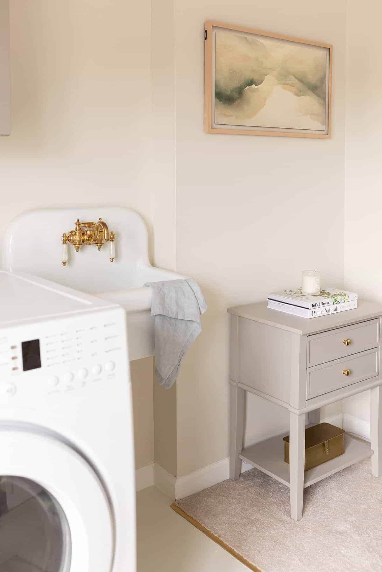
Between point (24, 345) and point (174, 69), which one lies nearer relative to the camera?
point (24, 345)

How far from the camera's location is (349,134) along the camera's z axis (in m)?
2.45

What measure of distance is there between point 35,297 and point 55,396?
11.9 inches

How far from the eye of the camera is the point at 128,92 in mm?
1952

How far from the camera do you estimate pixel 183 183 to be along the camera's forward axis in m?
1.93

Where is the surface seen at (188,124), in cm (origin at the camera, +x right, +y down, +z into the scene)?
(-1, -57, 191)

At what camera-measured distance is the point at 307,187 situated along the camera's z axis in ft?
7.62

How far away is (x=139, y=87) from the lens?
6.48ft

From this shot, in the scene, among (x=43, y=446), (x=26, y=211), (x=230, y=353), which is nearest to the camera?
(x=43, y=446)

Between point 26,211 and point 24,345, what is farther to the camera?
point 26,211

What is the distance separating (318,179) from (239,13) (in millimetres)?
754

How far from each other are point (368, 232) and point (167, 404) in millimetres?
1173

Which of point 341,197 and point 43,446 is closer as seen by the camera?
point 43,446

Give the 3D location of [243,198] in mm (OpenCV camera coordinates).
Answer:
(202, -339, 2105)

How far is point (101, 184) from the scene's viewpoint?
1.93 metres

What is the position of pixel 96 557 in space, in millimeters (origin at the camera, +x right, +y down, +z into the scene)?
(-188, 543, 1086)

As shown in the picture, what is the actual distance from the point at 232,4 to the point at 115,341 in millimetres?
1467

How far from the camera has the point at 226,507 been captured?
2008 millimetres

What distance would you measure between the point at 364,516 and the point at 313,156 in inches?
56.5

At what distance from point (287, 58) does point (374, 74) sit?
0.43 metres

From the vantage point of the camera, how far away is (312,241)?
7.83 ft

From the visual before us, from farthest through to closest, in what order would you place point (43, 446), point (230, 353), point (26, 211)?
point (230, 353), point (26, 211), point (43, 446)

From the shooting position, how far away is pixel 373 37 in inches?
90.9
